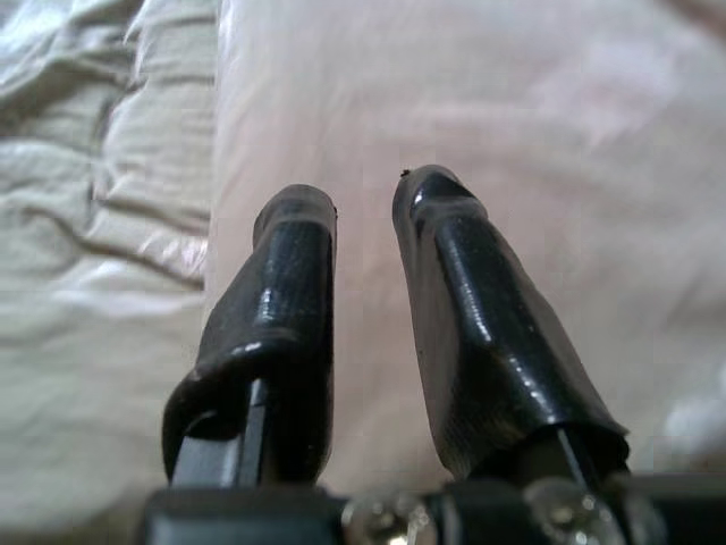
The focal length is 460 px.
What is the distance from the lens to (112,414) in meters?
0.238

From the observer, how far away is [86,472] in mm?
227

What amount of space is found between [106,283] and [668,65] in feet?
1.010

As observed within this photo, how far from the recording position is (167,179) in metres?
0.310

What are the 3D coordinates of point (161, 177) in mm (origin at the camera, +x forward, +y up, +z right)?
(312, 63, -142)

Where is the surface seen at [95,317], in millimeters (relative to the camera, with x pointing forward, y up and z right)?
(267, -30, -161)

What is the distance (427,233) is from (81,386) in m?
0.253

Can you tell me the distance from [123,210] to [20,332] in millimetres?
95

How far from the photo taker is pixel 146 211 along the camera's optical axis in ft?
0.976

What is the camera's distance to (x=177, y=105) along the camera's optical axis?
348 millimetres

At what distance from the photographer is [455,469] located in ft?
0.247

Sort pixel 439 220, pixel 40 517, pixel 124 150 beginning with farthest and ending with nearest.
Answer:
pixel 124 150
pixel 40 517
pixel 439 220

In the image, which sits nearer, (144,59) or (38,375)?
(38,375)

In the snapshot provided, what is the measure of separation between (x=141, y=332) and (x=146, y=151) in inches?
5.67

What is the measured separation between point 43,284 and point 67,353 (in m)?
0.056

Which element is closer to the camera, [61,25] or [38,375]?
[38,375]

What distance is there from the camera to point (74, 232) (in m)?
0.298

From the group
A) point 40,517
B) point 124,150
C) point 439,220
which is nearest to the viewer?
point 439,220

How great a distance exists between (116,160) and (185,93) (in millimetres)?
76

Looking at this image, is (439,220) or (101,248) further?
(101,248)

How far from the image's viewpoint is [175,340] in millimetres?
254

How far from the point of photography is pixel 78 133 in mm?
347

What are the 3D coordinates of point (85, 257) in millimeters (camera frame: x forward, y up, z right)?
(288, 7, -181)
